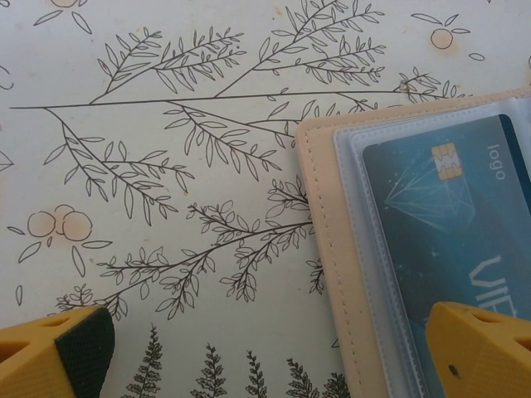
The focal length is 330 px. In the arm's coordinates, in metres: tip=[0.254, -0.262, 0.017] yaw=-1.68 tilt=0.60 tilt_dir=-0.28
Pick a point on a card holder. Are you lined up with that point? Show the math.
Card holder: at (380, 361)
Spot straight below the gripper: (265, 313)
Offset right in the picture ≈ 0.036 m
Offset up in the picture ≈ -0.015 m
Picture right, in the arm's axes = (cos(yaw), sin(yaw)) = (cos(-1.68), sin(-1.68)) = (-0.109, -0.994)
Picture up, in the arm's axes = (-sin(yaw), cos(yaw)) = (0.994, -0.109)
Move = offset right · picture right + offset up · picture up = 0.036 · (-0.109, -0.994) + (-0.015) · (0.994, -0.109) = (-0.019, -0.034) m
Target = tip + move = (0.254, -0.262) + (-0.019, -0.034) = (0.235, -0.296) m
Distance to move = √((-0.019)² + (-0.034)²) = 0.039 m
Lined up (within 0.02 m)? 0.039 ≥ 0.02, so no
